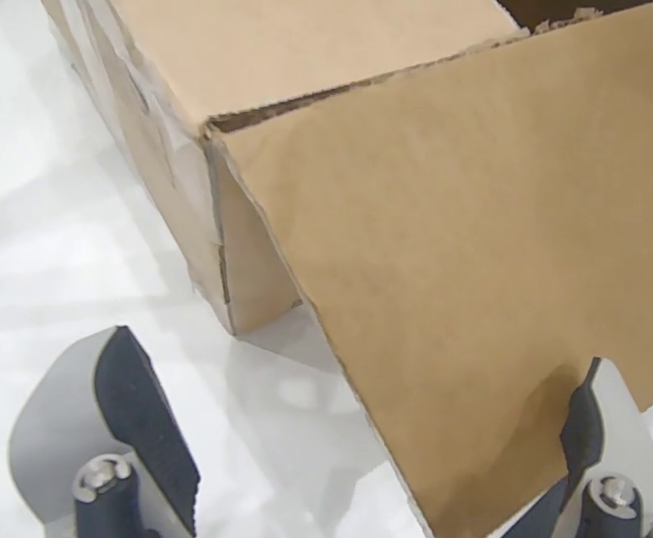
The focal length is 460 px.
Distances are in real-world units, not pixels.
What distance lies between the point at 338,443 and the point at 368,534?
1.98 inches

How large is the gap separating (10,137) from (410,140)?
0.269 meters

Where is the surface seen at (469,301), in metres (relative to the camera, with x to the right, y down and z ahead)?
(0.039, 0.009, 0.121)

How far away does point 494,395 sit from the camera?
11.7 cm

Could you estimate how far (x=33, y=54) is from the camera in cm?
31.8

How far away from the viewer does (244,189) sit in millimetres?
111

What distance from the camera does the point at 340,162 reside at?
11.9 cm

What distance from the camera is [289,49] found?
0.132 m

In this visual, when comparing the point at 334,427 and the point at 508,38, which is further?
the point at 334,427

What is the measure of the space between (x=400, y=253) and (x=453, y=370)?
3.4 cm

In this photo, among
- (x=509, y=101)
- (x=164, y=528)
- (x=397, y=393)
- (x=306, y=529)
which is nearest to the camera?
(x=164, y=528)

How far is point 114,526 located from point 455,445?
0.261ft

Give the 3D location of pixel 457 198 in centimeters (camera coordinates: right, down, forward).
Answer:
(3.6, -1.9, 12.7)

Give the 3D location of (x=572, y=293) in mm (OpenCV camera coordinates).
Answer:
(72, 7, 129)

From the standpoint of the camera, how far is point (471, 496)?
0.110 m

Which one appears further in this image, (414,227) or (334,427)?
(334,427)

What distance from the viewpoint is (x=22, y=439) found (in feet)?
0.282

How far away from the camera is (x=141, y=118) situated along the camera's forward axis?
166 millimetres

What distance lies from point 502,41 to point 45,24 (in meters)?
0.312

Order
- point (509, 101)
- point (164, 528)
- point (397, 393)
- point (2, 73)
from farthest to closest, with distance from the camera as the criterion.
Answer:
point (2, 73)
point (509, 101)
point (397, 393)
point (164, 528)

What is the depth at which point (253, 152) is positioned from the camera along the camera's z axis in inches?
4.45

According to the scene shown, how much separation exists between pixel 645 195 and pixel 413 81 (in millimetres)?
87

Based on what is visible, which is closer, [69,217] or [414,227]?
[414,227]
